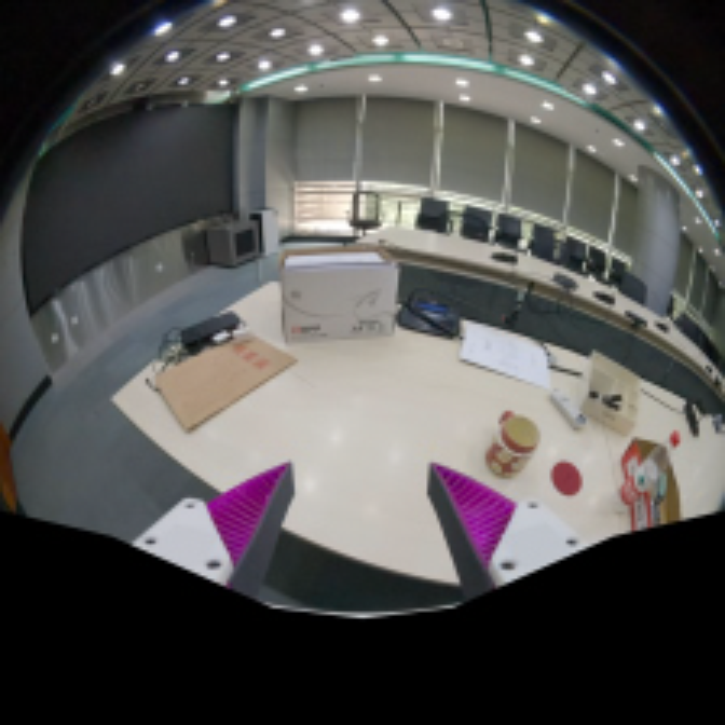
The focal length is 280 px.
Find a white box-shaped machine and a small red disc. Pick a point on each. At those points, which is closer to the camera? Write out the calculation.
White box-shaped machine: at (338, 299), depth: about 74.0 cm
Small red disc: at (568, 477), depth: about 44.3 cm
Depths: 44.3 < 74.0
Closer: small red disc
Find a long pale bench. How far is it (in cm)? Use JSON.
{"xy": [357, 422], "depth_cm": 57.5}
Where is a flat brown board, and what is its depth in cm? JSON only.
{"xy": [224, 380], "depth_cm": 64.2}
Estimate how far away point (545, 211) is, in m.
3.97
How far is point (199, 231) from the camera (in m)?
3.24
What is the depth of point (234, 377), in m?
0.65
